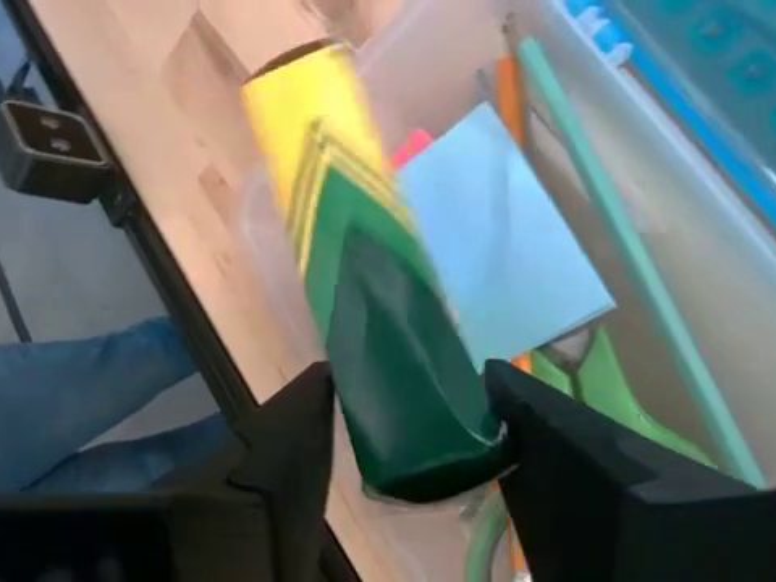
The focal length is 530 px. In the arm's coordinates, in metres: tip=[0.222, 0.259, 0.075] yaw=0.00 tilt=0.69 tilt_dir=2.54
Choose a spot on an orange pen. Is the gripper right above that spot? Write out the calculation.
Orange pen: at (510, 84)
Where the gripper would land: (416, 383)
Gap right in the image ≈ -0.006 m (measured parallel to the ground, though from here the point appears right of the landing spot)
Gap up in the image ≈ 0.089 m
Image right, in the arm's axes = (cos(yaw), sin(yaw)) = (cos(0.00), sin(0.00)) = (1.000, 0.000)
Image up, in the arm's axes = (-sin(yaw), cos(yaw)) = (0.000, 1.000)
Move = gap right × image right + gap up × image up = -0.006 × (1.000, 0.000) + 0.089 × (0.000, 1.000) = (-0.006, 0.089) m
New position = tip + move = (0.222, 0.259) + (-0.006, 0.089) = (0.216, 0.348) m
Distance to move = √((-0.006)² + 0.089²) = 0.089 m
Lined up (within 0.02 m)? 0.089 ≥ 0.02, so no
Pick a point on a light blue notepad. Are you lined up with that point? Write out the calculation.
Light blue notepad: at (518, 243)
Where the gripper would land: (416, 383)
Gap right in the image ≈ 0.002 m
Gap up in the image ≈ 0.034 m
Image right, in the arm's axes = (cos(yaw), sin(yaw)) = (cos(0.00), sin(0.00)) = (1.000, 0.000)
Image up, in the arm's axes = (-sin(yaw), cos(yaw)) = (0.000, 1.000)
Move = gap right × image right + gap up × image up = 0.002 × (1.000, 0.000) + 0.034 × (0.000, 1.000) = (0.002, 0.034) m
New position = tip + move = (0.222, 0.259) + (0.002, 0.034) = (0.224, 0.293) m
Distance to move = √(0.002² + 0.034²) = 0.034 m
Lined up (within 0.02 m)? 0.034 ≥ 0.02, so no
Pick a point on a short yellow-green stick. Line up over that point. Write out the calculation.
Short yellow-green stick: at (343, 243)
Where the gripper would land: (416, 383)
Gap right in the image ≈ -0.001 m
Gap up in the image ≈ 0.027 m
Image right, in the arm's axes = (cos(yaw), sin(yaw)) = (cos(0.00), sin(0.00)) = (1.000, 0.000)
Image up, in the arm's axes = (-sin(yaw), cos(yaw)) = (0.000, 1.000)
Move = gap right × image right + gap up × image up = -0.001 × (1.000, 0.000) + 0.027 × (0.000, 1.000) = (-0.001, 0.027) m
New position = tip + move = (0.222, 0.259) + (-0.001, 0.027) = (0.221, 0.286) m
Distance to move = √((-0.001)² + 0.027²) = 0.027 m
Lined up to begin with (within 0.02 m)? 0.027 ≥ 0.02, so no
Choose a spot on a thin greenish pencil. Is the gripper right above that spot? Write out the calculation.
Thin greenish pencil: at (634, 246)
Where the gripper would land: (416, 383)
Gap right in the image ≈ 0.031 m
Gap up in the image ≈ 0.033 m
Image right, in the arm's axes = (cos(yaw), sin(yaw)) = (cos(0.00), sin(0.00)) = (1.000, 0.000)
Image up, in the arm's axes = (-sin(yaw), cos(yaw)) = (0.000, 1.000)
Move = gap right × image right + gap up × image up = 0.031 × (1.000, 0.000) + 0.033 × (0.000, 1.000) = (0.031, 0.033) m
New position = tip + move = (0.222, 0.259) + (0.031, 0.033) = (0.253, 0.292) m
Distance to move = √(0.031² + 0.033²) = 0.045 m
Lined up (within 0.02 m)? 0.045 ≥ 0.02, so no
